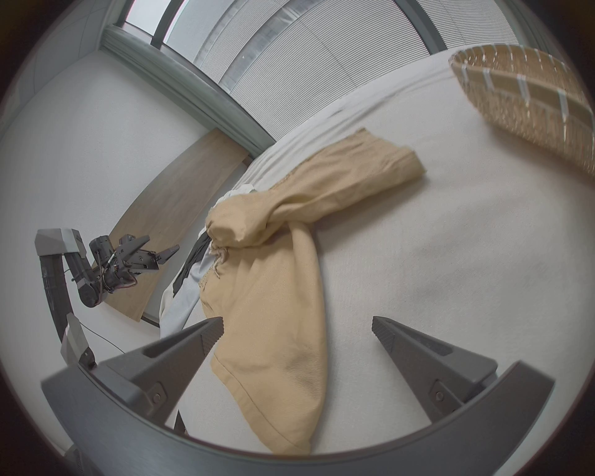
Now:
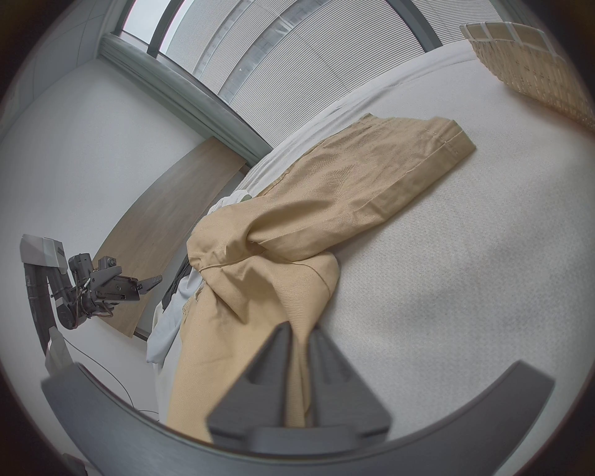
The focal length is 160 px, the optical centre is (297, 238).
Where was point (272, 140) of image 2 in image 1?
[274, 132]
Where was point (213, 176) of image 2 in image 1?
[217, 167]
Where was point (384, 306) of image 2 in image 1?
[350, 277]
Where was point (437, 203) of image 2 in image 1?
[391, 217]
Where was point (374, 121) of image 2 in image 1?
[366, 137]
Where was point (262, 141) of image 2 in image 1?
[264, 133]
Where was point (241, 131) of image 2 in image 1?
[245, 123]
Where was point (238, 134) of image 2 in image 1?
[242, 127]
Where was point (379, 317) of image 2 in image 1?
[347, 283]
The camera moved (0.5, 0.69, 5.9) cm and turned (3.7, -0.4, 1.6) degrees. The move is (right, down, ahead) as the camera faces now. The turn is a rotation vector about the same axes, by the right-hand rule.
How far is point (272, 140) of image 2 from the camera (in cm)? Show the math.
Match in image 1: (274, 132)
Lens distortion: too large to triangulate
Depth: about 119.3 cm
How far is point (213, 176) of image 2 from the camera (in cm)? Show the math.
Match in image 1: (217, 167)
Lens distortion: too large to triangulate
Depth: about 107.0 cm
